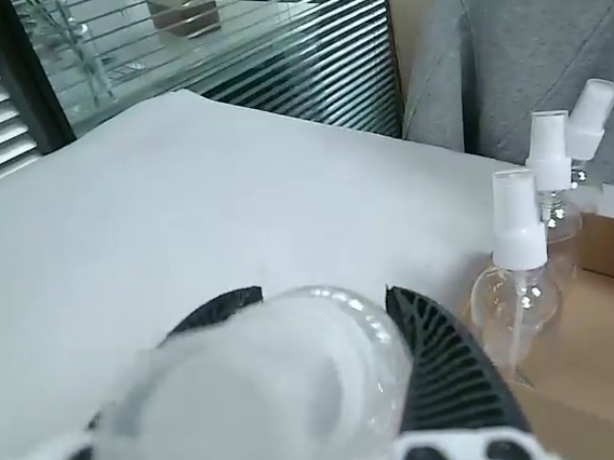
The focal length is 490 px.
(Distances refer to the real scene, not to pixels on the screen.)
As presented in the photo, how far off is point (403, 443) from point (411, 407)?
0.041ft

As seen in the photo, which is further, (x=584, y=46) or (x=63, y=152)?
(x=63, y=152)

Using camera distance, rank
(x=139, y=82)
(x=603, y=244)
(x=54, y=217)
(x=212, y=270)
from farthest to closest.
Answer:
1. (x=139, y=82)
2. (x=54, y=217)
3. (x=212, y=270)
4. (x=603, y=244)

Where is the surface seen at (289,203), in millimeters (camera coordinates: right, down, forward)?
(-17, -26, 478)

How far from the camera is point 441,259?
0.389m

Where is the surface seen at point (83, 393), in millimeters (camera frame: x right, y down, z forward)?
(-148, 109, 335)

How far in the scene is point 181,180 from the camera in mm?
539

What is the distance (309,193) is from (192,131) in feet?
0.745

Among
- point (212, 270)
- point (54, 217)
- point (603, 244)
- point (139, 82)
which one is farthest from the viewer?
point (139, 82)

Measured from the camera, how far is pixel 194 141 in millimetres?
607

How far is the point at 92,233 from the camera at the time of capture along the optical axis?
18.88 inches

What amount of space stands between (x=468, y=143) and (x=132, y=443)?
1.614 feet

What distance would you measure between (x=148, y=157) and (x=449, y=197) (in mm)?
354

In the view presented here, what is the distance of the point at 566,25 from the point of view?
37.1 centimetres

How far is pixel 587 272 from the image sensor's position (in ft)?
1.166

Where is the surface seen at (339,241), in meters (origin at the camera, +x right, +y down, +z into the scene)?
(0.029, 0.010, 0.424)

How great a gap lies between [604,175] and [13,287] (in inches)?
20.71

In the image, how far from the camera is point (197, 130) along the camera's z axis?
0.635 metres

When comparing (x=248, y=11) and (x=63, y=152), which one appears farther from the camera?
(x=248, y=11)

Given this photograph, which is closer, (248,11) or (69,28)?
(69,28)

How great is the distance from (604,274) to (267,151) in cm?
36.4

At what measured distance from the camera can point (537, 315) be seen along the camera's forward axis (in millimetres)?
221

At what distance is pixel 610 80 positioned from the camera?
1.226 ft
